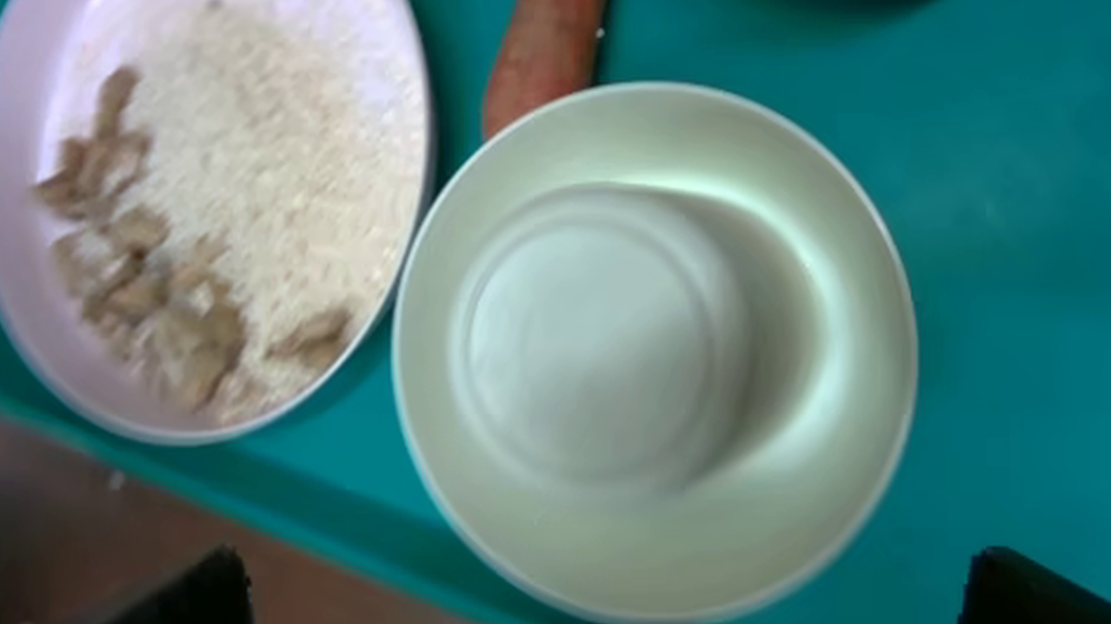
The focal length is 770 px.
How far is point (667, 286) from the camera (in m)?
0.126
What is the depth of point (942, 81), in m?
0.195
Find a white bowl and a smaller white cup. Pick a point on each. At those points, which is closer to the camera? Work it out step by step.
White bowl: pixel (848, 455), depth ≈ 15.9 cm
Smaller white cup: pixel (599, 333), depth ≈ 12.9 cm
Compare the depths: 12.9 < 15.9
Closer to the camera: smaller white cup
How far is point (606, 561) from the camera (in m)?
0.181
